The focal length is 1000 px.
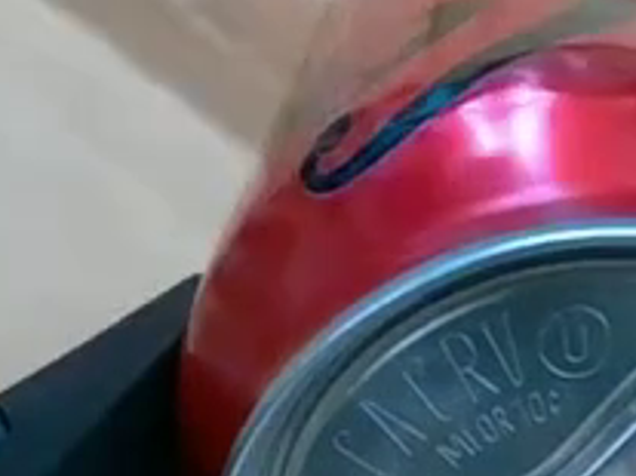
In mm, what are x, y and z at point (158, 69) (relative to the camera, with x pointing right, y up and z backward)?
(-63, 69, -412)

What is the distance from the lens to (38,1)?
0.419m

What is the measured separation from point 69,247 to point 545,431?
0.375 m

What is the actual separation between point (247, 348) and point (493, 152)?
0.075ft

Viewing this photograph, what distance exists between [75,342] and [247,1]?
0.154 metres

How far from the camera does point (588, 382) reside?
0.065 meters

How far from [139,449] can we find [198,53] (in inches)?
13.41

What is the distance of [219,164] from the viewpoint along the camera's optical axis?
0.410 meters

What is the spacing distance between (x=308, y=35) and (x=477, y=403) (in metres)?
0.345

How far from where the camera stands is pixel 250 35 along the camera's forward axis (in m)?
0.404

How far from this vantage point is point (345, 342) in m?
0.065

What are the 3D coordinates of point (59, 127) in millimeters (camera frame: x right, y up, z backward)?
(-103, 46, -421)

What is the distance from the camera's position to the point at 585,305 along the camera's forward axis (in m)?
0.063

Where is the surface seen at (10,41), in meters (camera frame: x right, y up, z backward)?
(-0.123, 0.081, -0.422)

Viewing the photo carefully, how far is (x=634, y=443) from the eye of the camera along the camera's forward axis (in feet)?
0.216

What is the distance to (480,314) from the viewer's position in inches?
2.53

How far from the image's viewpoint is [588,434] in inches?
2.61
